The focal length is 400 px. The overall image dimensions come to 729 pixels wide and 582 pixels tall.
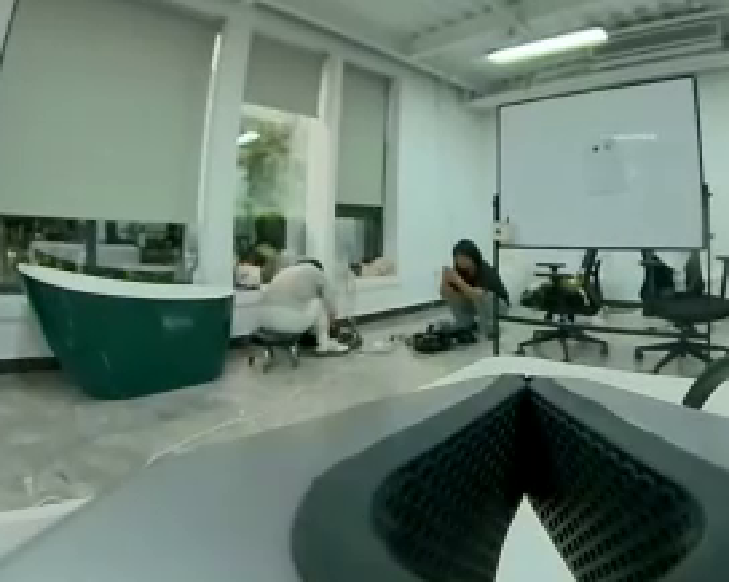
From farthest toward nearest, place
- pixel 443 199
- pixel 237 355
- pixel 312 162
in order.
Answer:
pixel 443 199 > pixel 312 162 > pixel 237 355

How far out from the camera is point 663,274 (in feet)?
7.008

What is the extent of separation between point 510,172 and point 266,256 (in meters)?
2.219

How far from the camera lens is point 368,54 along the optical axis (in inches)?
141.23

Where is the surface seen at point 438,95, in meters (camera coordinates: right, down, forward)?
(0.726, -2.170, 4.161)

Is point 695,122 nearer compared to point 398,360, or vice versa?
point 695,122

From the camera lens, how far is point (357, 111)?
3.779 m

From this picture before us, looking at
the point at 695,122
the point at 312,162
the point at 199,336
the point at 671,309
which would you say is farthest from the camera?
the point at 312,162

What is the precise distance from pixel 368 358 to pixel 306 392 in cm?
65.9

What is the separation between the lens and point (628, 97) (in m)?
1.546

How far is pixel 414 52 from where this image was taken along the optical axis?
11.448 feet

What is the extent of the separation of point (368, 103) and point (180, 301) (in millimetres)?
2577

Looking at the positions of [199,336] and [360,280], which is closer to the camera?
[199,336]

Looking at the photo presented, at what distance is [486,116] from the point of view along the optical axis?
4.517 m

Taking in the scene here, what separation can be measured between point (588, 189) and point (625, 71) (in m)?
2.242

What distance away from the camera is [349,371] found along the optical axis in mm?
2775

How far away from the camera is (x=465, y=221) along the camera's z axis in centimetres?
468.9

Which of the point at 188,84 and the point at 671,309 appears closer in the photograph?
the point at 671,309

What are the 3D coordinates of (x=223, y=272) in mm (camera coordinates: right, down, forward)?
(-1047, -114, 3205)

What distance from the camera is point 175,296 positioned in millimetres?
2428

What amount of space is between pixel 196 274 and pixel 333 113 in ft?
5.680

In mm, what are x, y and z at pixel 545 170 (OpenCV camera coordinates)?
(959, -638, 1977)

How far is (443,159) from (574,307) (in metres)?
2.562
